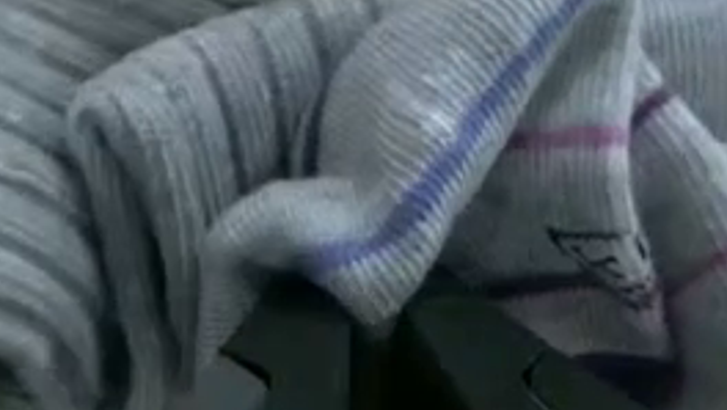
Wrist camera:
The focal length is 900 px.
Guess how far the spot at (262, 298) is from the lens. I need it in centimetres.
8.8

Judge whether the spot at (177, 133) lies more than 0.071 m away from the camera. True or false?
true

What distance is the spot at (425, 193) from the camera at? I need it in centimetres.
9.2

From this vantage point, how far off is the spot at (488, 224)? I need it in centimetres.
10.3

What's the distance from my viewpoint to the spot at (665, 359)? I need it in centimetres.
11.0

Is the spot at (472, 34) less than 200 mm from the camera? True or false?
true

